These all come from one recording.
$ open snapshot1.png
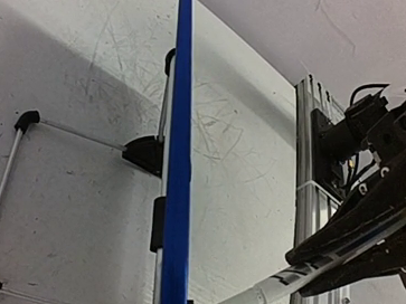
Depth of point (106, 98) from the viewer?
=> about 14.9 inches
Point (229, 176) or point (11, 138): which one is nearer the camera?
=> point (11, 138)
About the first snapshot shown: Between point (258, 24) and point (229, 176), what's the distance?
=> about 15.0 inches
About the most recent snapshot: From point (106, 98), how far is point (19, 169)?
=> about 5.2 inches
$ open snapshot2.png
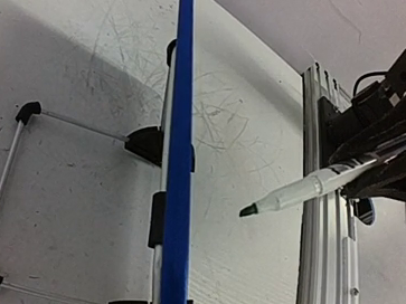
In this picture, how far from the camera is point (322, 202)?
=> about 20.2 inches
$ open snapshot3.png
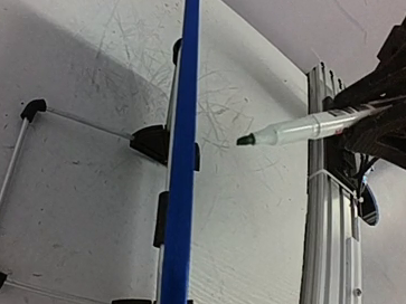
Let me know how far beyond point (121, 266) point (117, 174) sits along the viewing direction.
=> about 1.7 inches
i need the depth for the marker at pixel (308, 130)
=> about 5.8 inches
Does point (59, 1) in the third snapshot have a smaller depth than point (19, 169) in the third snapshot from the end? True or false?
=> false
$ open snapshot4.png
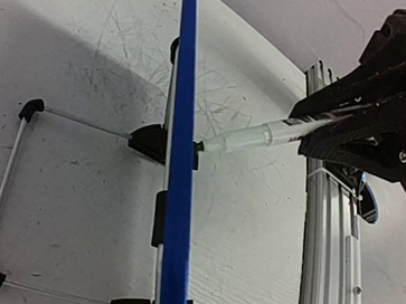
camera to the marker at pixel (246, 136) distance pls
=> about 6.2 inches
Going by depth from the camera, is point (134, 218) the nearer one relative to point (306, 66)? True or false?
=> true
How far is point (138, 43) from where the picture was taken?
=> about 17.4 inches
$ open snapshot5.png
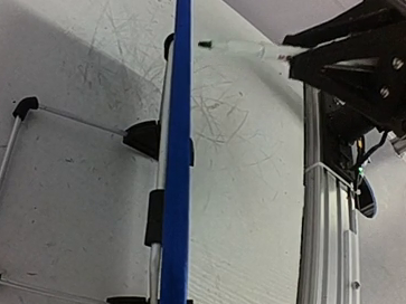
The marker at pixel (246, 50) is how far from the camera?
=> about 7.8 inches
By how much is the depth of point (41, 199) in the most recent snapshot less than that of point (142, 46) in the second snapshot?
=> 7.1 inches
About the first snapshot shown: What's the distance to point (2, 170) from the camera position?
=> about 10.4 inches
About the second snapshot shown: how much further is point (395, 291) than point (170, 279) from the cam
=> about 18.0 inches
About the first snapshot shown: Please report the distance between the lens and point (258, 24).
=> about 27.7 inches
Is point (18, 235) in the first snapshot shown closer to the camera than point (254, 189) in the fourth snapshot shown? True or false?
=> true
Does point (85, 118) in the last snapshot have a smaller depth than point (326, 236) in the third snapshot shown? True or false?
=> true
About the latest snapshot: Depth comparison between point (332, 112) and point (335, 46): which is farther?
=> point (332, 112)
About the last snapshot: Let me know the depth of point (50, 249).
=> about 10.1 inches
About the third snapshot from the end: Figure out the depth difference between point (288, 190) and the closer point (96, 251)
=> about 8.0 inches
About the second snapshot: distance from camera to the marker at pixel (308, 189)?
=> about 5.7 inches
